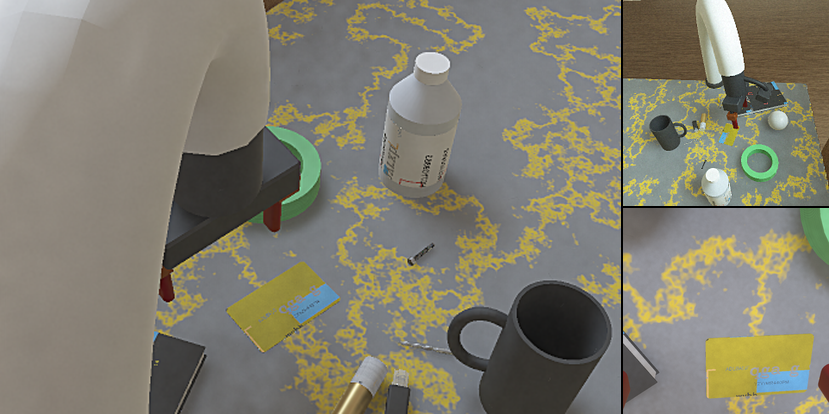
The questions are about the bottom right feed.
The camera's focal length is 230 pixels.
Does the direction the gripper faces take it within 36 mm of the card? Yes or no?
No.
Forward distance along the approach axis, fingertips to the card (millimetres)?
61 mm.
